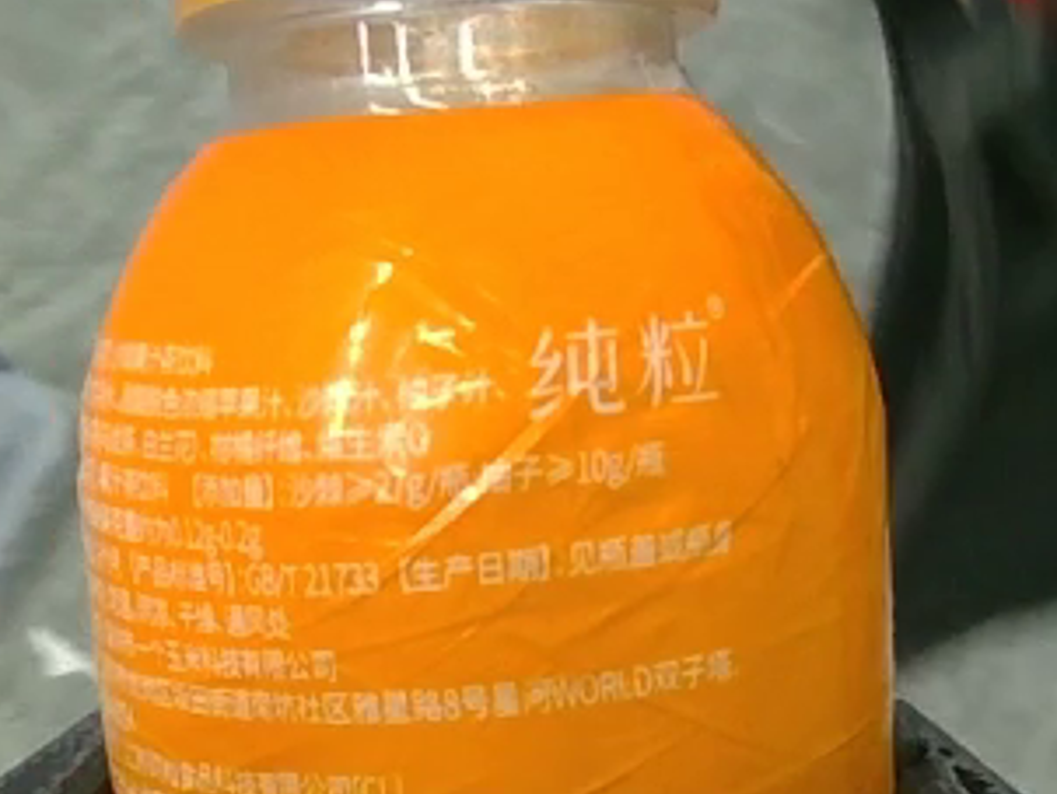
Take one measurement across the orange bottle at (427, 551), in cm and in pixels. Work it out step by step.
Real size: about 5.6 cm
Edges: (91, 563), (885, 535)
Size in pixels = sqrt((885 - 91)^2 + (563 - 535)^2) = 794 px
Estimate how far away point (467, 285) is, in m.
0.09
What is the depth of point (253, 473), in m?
0.10
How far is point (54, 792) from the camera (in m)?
0.11
